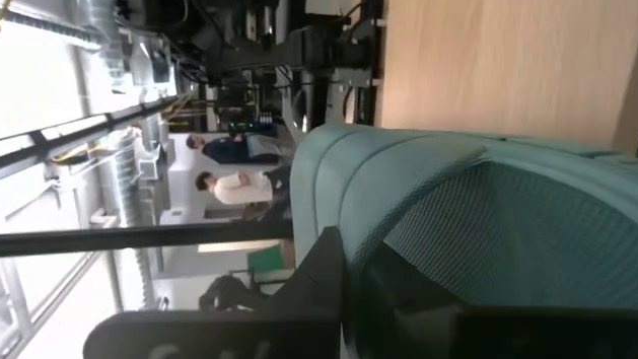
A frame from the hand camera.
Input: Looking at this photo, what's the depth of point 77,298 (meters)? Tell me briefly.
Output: The z-distance from the camera to point 77,298 is 3.640 m.
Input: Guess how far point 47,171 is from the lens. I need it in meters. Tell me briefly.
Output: Measured from the camera, point 47,171 is 3.574 m away.
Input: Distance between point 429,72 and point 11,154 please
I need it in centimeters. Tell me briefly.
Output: The distance separating point 429,72 and point 11,154 is roughly 242.0 cm.
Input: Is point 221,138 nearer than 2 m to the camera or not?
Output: no
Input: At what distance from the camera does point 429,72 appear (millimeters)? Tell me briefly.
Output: From the lens, point 429,72 is about 220 mm away.
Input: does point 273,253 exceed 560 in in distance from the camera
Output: no
